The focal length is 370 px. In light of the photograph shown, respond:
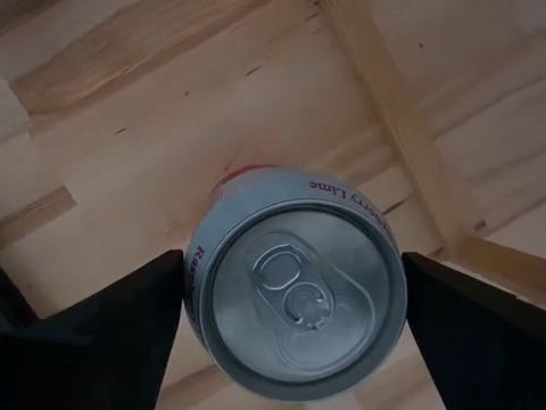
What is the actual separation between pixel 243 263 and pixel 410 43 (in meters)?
0.170

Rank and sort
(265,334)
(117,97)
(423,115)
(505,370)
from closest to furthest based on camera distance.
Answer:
(505,370), (265,334), (117,97), (423,115)

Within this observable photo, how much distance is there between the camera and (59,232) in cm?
19.2

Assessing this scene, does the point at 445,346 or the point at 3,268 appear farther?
the point at 3,268

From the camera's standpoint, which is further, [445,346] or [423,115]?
[423,115]

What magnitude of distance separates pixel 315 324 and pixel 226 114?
131mm

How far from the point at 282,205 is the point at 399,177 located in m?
0.141

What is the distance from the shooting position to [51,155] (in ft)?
0.612

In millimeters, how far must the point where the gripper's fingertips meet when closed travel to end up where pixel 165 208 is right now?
111

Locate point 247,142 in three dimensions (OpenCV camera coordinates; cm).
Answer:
(-1.4, -3.3, 19.8)

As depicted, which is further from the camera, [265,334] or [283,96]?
[283,96]

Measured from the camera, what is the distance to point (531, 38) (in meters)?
0.209

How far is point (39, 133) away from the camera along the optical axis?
0.184 metres

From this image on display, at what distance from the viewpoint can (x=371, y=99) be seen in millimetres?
203

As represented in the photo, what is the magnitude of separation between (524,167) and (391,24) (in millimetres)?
116

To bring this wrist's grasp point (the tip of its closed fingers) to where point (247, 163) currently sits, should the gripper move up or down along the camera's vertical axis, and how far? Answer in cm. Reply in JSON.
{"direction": "up", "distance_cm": 4.2}

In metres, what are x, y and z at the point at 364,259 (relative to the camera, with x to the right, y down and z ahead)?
(0.024, 0.014, 0.095)

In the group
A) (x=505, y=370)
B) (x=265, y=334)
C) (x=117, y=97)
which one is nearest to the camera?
(x=505, y=370)

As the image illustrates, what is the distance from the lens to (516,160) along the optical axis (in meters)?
0.218

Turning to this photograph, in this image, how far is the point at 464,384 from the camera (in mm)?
78

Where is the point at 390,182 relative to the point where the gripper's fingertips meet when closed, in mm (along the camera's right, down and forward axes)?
(59, -33, 101)

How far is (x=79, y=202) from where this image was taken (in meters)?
0.191

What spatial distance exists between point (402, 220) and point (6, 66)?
0.734ft

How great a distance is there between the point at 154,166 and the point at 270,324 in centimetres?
12.7

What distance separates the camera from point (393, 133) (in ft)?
0.676

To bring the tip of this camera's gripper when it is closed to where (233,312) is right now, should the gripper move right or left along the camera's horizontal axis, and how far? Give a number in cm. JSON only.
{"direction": "left", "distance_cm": 1.8}

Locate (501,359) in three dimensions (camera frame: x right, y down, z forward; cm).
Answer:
(4.2, 2.8, 6.8)
